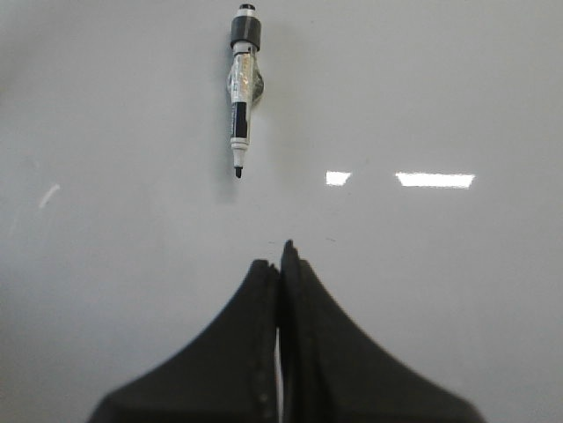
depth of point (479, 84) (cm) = 34.9
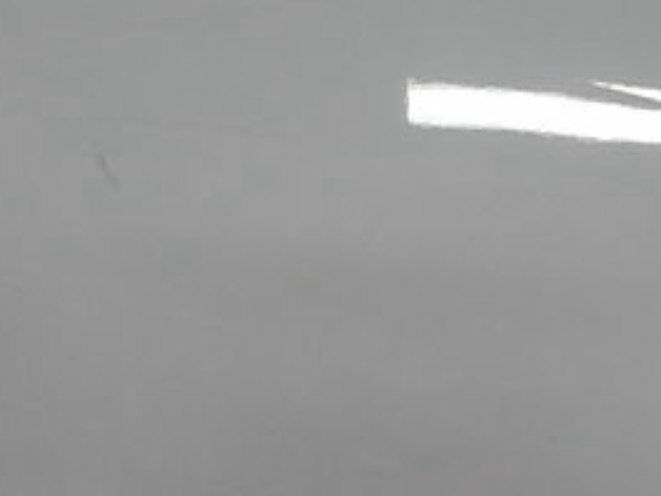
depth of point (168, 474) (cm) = 41.1
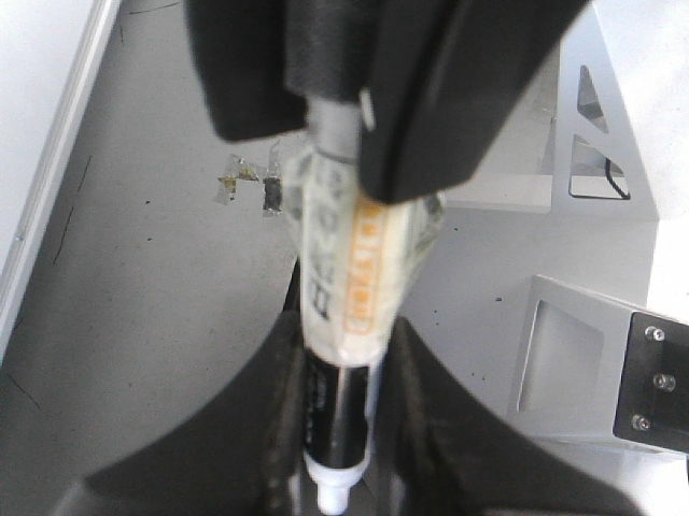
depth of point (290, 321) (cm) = 11.2
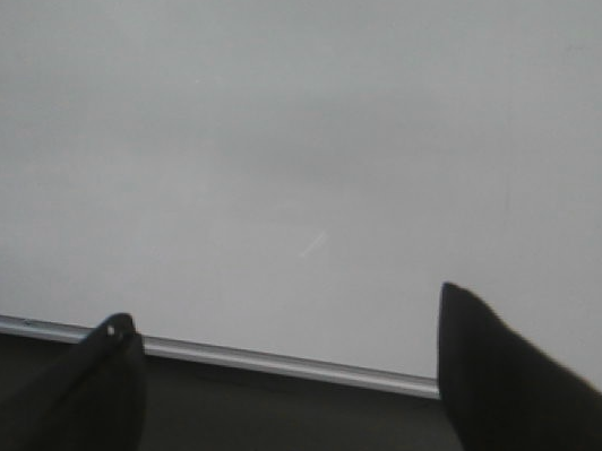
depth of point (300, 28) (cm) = 32.4
